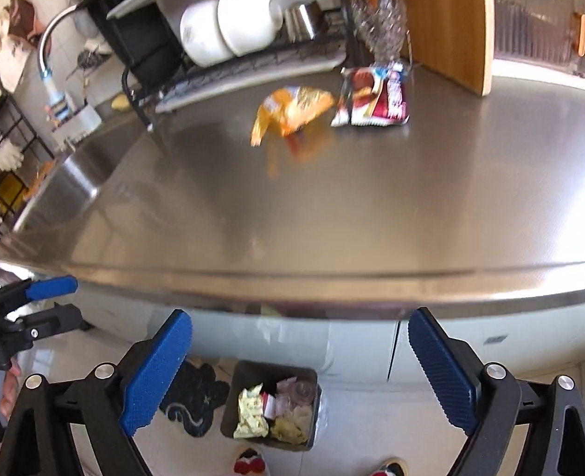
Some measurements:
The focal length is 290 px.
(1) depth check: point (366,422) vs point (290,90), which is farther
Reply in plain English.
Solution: Point (366,422) is further away.
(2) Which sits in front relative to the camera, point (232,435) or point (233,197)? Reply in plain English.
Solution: Point (233,197), I think.
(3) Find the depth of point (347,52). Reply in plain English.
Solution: The camera is 15 inches from point (347,52).
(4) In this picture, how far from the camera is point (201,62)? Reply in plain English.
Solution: About 18 inches.
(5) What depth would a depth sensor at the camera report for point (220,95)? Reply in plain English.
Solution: I'd say 18 inches.
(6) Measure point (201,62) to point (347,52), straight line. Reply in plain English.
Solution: roughly 11 inches
